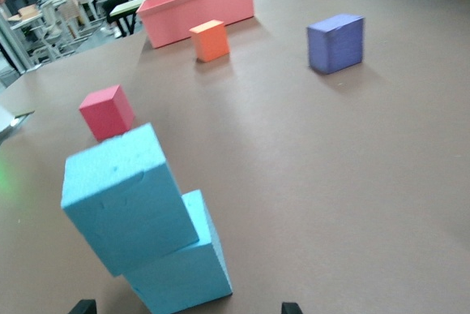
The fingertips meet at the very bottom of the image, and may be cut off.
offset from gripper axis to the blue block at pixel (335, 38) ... Right 19 cm, up 24 cm
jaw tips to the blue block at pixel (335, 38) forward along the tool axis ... 30 cm
